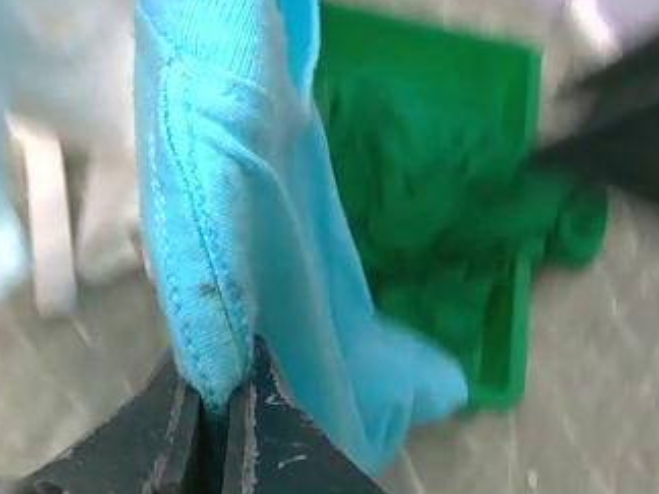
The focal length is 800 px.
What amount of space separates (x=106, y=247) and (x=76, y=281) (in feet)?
0.128

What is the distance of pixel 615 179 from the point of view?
0.941ft

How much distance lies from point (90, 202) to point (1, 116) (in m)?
0.194

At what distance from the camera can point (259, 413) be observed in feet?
0.328

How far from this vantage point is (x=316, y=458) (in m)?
0.086

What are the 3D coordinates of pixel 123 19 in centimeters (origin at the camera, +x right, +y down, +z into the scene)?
(-15.6, -17.2, 59.0)

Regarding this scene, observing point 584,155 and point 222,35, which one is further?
point 584,155

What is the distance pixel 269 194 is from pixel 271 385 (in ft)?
0.091

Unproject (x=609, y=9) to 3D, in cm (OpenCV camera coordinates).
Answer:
(28.9, -24.7, 85.4)

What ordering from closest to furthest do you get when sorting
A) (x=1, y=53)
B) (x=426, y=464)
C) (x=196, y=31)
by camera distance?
(x=196, y=31) < (x=1, y=53) < (x=426, y=464)

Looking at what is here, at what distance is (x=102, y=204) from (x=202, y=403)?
0.531 m

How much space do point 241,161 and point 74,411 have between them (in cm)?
47.8

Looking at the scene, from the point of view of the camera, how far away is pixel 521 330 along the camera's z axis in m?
0.563

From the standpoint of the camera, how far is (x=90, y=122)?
0.549m

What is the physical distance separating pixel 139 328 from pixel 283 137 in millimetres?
486

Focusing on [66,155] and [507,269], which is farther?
[66,155]

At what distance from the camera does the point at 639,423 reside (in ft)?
1.988

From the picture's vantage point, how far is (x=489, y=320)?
23.51 inches

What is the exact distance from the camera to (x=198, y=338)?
107 millimetres

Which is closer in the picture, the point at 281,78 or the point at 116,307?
the point at 281,78

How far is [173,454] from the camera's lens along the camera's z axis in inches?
3.39

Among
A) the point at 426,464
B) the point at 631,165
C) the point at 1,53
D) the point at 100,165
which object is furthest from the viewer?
the point at 100,165

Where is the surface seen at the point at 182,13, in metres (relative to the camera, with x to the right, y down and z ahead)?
(-0.020, -0.032, 0.108)
